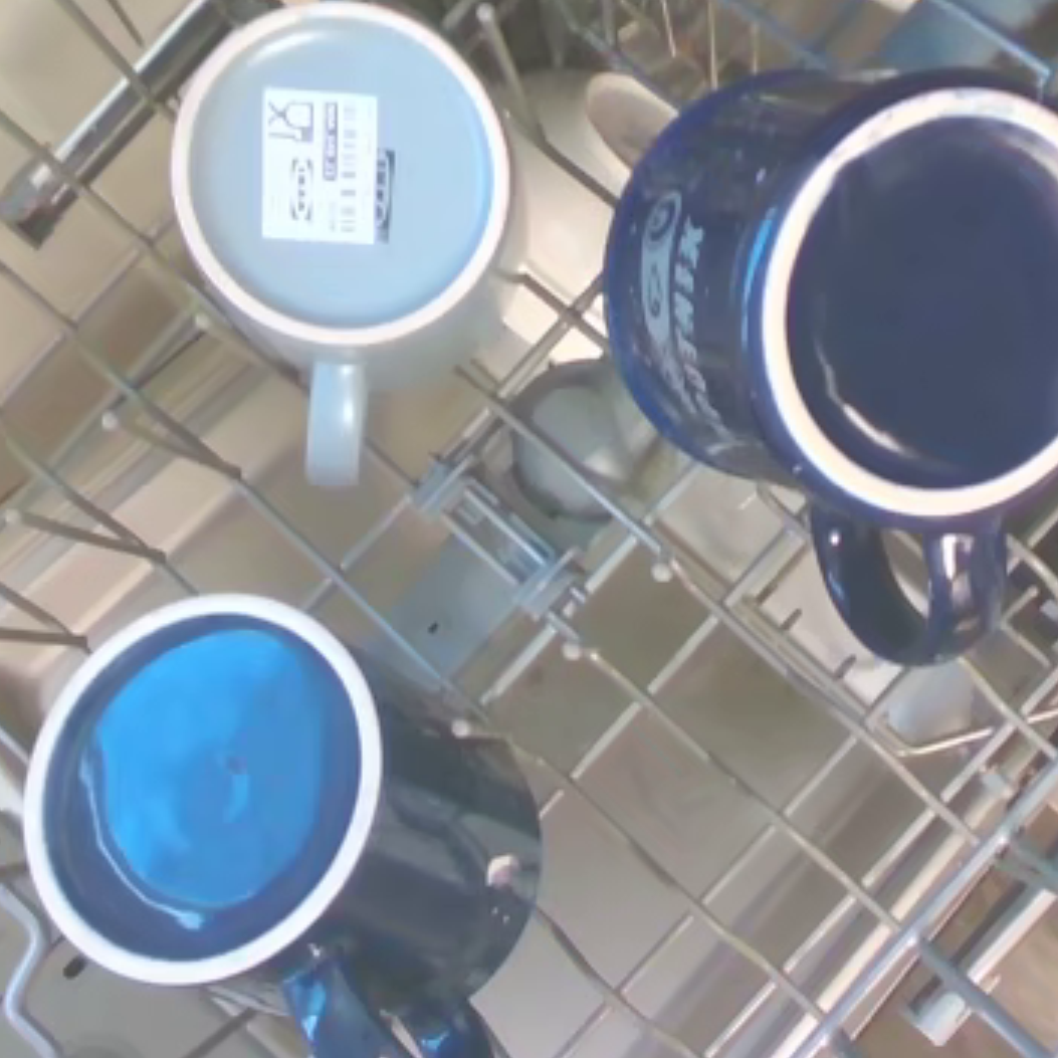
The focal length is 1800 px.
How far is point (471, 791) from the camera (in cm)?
41.6
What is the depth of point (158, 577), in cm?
80.2
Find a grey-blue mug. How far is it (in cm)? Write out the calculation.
Location: (339, 179)
Endpoints: (253, 19), (444, 368)
Apparent span = sqrt((444 - 253)^2 + (368 - 19)^2) = 398 px
Real span: about 8.9 cm
Depth = focal length * real span / apparent span = 1800 * 8.9 / 398 = 40.3 cm
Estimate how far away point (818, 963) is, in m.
0.783
